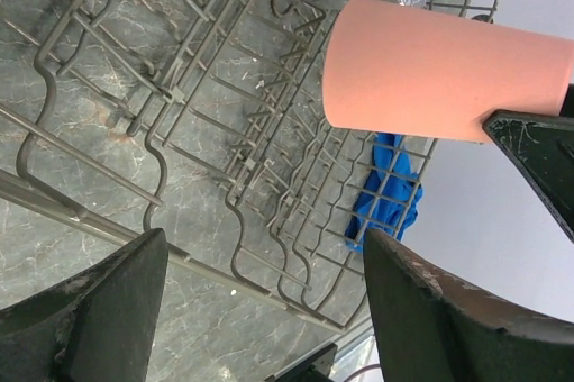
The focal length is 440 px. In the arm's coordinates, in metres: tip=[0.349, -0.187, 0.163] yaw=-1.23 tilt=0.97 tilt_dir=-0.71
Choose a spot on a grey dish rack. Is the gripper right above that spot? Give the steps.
Grey dish rack: at (174, 0)
Going straight down, the gripper lands at: (72, 149)
Gap right in the image ≈ 0.097 m
Gap up in the image ≈ 0.062 m
Image right, in the arm's axes = (cos(yaw), sin(yaw)) = (cos(-1.23), sin(-1.23)) = (0.334, -0.942)
Image up, in the arm's axes = (-sin(yaw), cos(yaw)) = (0.942, 0.334)
Move = gap right × image right + gap up × image up = 0.097 × (0.334, -0.942) + 0.062 × (0.942, 0.334) = (0.091, -0.071) m
Target = tip + move = (0.349, -0.187) + (0.091, -0.071) = (0.440, -0.258) m
Length of the move = √(0.091² + (-0.071)²) = 0.115 m
Lined up (within 0.02 m)? 0.115 ≥ 0.02, so no
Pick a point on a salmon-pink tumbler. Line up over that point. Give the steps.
Salmon-pink tumbler: at (413, 71)
Going straight down, the gripper lands at: (72, 149)
Gap right in the image ≈ 0.148 m
Gap up in the image ≈ 0.027 m
Image right, in the arm's axes = (cos(yaw), sin(yaw)) = (cos(-1.23), sin(-1.23)) = (0.334, -0.942)
Image up, in the arm's axes = (-sin(yaw), cos(yaw)) = (0.942, 0.334)
Move = gap right × image right + gap up × image up = 0.148 × (0.334, -0.942) + 0.027 × (0.942, 0.334) = (0.075, -0.130) m
Target = tip + move = (0.349, -0.187) + (0.075, -0.130) = (0.424, -0.317) m
Length of the move = √(0.075² + (-0.130)²) = 0.150 m
Lined up before the move (within 0.02 m)? 0.150 ≥ 0.02, so no
